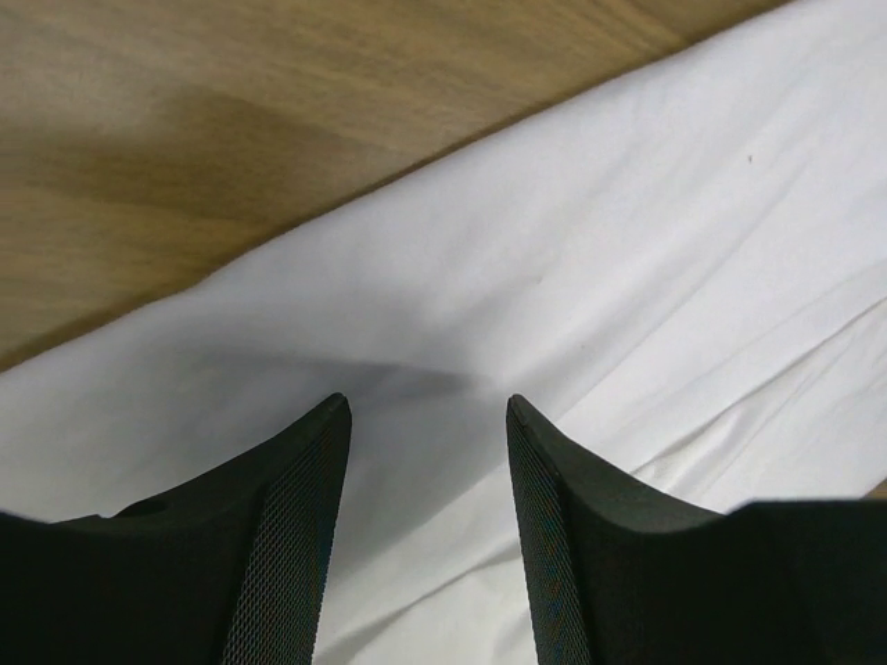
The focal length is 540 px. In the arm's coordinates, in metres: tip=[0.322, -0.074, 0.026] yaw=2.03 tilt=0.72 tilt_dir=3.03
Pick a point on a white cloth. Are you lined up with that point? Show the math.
White cloth: at (654, 259)
Going straight down, the gripper lands at: (407, 392)
Error right in the image ≈ 0.087 m
Error up in the image ≈ 0.034 m
Image right, in the arm's axes = (cos(yaw), sin(yaw)) = (cos(2.03), sin(2.03)) = (-0.443, 0.896)
Image up, in the arm's axes = (-sin(yaw), cos(yaw)) = (-0.896, -0.443)
Move = error right × image right + error up × image up = 0.087 × (-0.443, 0.896) + 0.034 × (-0.896, -0.443) = (-0.069, 0.063) m
New position = tip + move = (0.322, -0.074) + (-0.069, 0.063) = (0.253, -0.011) m
Distance to move = √((-0.069)² + 0.063²) = 0.093 m
Lined up (within 0.02 m)? 0.093 ≥ 0.02, so no
